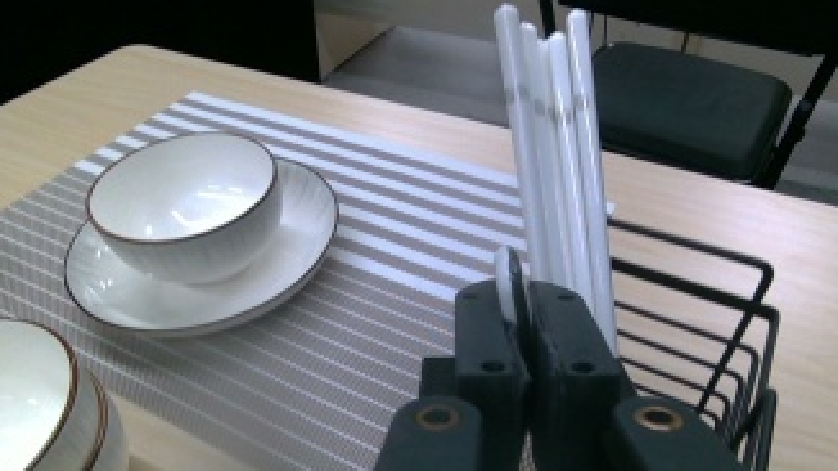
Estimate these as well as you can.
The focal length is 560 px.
(1) Which way should the gripper drift, right or left, to steer clear of the white bowl at [183, 202]?
Solution: right
(2) If an object sitting exactly at the photo's centre swapped places with the white bowl at [183, 202], which way would that object move, left or right?
Solution: left
